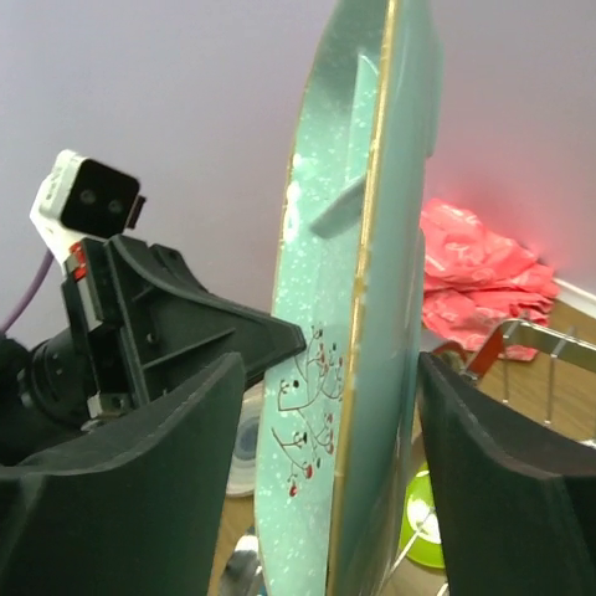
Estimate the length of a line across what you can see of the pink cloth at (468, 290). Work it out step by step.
Physical size ≈ 18.4 cm
Endpoints: (438, 335), (504, 237)
Size in the image = √((504 - 438)² + (335 - 237)²) = 118 px
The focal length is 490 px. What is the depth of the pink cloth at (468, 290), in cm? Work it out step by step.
Depth = focal length × physical size / size in the image = 490 × 18.4 / 118 = 76.4 cm
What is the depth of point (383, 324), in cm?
11.8
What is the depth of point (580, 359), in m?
0.304
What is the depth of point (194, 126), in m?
0.625
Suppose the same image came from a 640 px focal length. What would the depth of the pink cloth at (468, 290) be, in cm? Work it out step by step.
Depth = focal length × physical size / size in the image = 640 × 18.4 / 118 = 99.8 cm
